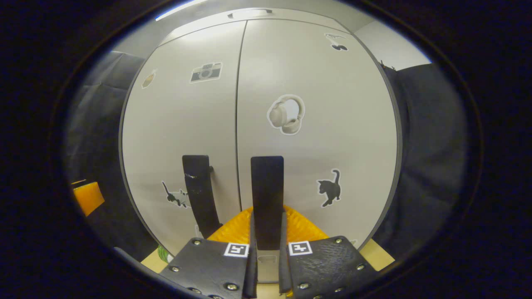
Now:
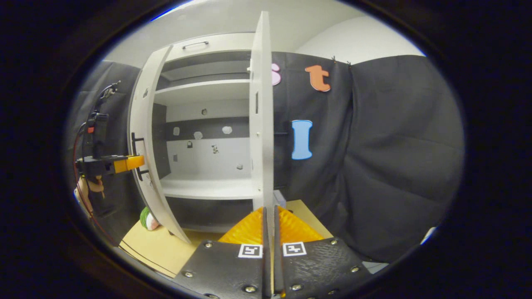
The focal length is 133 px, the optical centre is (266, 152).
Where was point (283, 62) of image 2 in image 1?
hidden
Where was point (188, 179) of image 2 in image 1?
hidden
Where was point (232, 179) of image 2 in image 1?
hidden
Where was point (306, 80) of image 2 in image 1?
hidden
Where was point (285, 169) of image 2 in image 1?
hidden
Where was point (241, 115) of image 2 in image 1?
hidden
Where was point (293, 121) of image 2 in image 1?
hidden
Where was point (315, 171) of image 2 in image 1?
hidden
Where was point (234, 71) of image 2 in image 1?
hidden
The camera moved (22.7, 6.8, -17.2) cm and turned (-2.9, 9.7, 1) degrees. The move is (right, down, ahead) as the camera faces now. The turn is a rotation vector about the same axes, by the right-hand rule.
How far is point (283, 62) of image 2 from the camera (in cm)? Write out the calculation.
Match in image 1: hidden, so can't triangulate
Depth ≈ 81.2 cm
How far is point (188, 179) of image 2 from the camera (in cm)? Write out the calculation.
Match in image 1: hidden, so can't triangulate
Depth ≈ 51.0 cm
